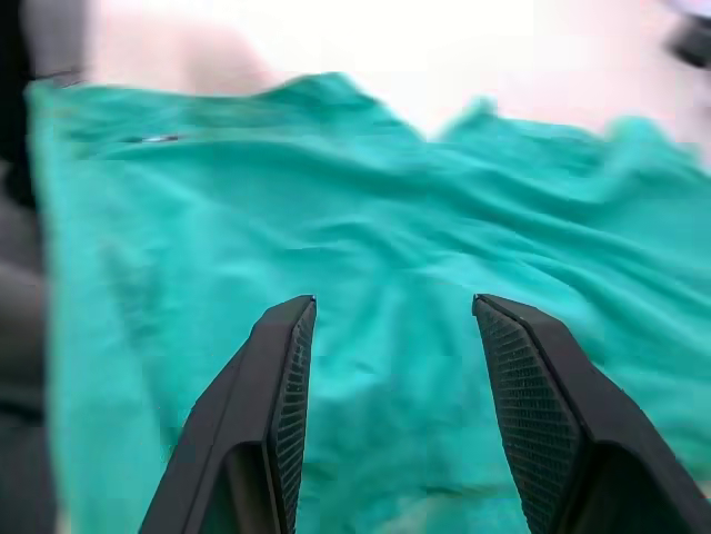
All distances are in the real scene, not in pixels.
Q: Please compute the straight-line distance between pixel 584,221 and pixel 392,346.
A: 18.5 centimeters
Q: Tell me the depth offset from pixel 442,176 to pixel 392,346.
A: -9.6 centimeters
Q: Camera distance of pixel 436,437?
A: 18.5 centimeters
